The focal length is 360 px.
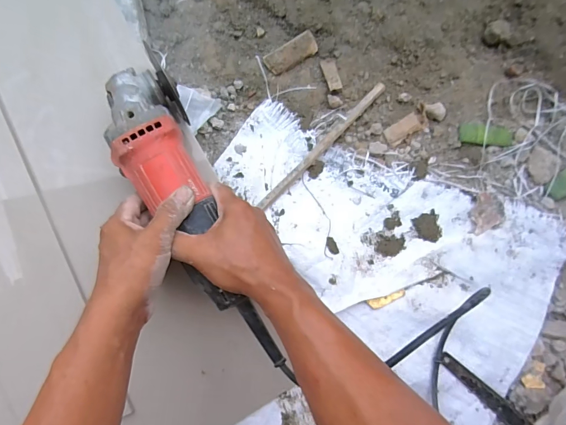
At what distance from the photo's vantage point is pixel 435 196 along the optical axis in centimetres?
46.8

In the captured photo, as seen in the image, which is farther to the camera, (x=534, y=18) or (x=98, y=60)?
(x=534, y=18)

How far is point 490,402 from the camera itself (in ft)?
1.384

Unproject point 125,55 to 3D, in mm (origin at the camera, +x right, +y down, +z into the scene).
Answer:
(-175, -174, 393)

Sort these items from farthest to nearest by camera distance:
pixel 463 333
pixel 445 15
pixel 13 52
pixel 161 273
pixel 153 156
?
pixel 445 15
pixel 463 333
pixel 13 52
pixel 153 156
pixel 161 273

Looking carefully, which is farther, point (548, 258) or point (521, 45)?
point (521, 45)

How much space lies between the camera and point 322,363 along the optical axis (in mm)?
253

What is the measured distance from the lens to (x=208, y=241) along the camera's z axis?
30.8 cm

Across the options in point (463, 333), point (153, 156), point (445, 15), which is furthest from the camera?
point (445, 15)

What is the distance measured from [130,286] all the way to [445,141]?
42.3 centimetres

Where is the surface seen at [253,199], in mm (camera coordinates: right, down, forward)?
(-38, -16, 456)

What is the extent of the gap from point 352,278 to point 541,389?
0.256m

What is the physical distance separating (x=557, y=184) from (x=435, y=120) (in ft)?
0.572

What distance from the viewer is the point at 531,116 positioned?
1.572 feet

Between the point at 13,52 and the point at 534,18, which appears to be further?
the point at 534,18

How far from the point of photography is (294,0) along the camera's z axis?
0.481 meters

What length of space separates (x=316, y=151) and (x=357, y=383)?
290mm

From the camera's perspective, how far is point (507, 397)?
0.423 m

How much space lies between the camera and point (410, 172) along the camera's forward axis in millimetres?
468

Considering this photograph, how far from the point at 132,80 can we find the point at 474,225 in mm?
429

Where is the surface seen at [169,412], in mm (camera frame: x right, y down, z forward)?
(-129, 225, 400)

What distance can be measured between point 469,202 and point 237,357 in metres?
0.348

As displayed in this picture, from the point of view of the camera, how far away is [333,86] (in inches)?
18.52
